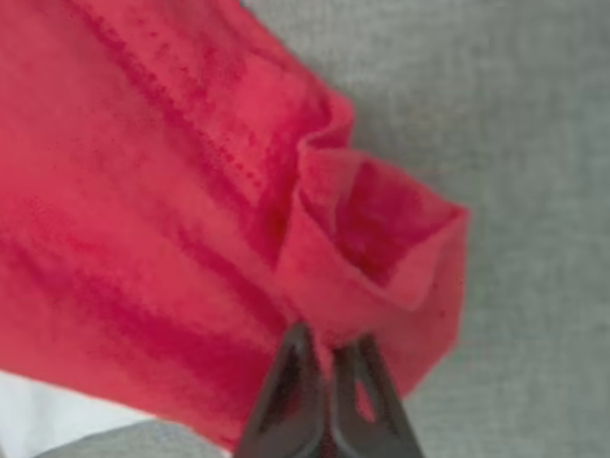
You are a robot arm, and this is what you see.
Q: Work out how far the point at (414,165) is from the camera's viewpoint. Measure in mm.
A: 118
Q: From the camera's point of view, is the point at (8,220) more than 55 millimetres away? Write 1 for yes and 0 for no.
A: 1
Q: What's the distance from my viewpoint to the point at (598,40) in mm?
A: 106
